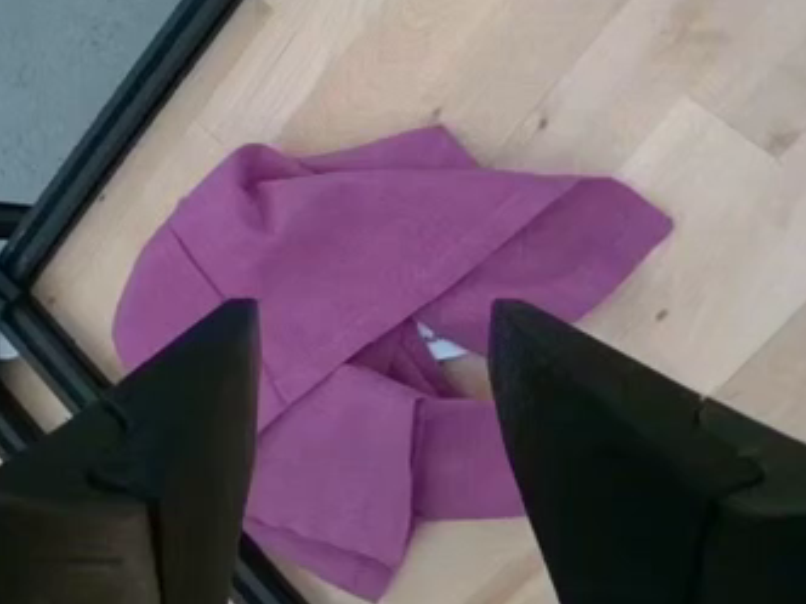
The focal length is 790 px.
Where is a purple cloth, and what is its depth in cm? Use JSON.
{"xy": [379, 236], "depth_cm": 36.6}
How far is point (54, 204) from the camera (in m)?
0.450
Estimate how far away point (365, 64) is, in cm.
40.3
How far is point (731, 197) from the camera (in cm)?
34.2
